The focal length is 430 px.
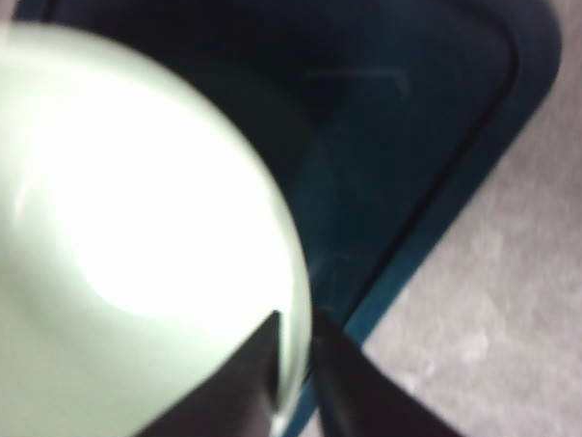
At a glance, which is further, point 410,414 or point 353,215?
point 353,215

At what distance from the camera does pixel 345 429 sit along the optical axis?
0.255ft

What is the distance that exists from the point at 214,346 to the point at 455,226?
0.09m

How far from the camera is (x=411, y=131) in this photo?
0.14 meters

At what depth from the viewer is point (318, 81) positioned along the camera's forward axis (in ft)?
0.46

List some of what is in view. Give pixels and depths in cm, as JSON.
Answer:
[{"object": "green bowl", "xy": [124, 259], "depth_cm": 15.7}]

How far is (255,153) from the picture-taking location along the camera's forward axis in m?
0.15

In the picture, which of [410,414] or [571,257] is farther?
[571,257]

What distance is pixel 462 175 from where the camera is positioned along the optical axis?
142 millimetres

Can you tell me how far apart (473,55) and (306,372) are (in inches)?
4.91

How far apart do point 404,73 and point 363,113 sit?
0.055 feet

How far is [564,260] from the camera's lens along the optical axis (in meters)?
0.15

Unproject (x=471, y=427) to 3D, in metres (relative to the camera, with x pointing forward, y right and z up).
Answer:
(0.171, 0.071, -0.082)

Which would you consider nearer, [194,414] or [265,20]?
[194,414]

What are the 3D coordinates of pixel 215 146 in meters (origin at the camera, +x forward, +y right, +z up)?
(0.141, -0.024, 0.023)

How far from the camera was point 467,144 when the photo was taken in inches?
5.49

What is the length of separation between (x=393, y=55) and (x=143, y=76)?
0.261ft

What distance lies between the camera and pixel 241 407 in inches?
3.01
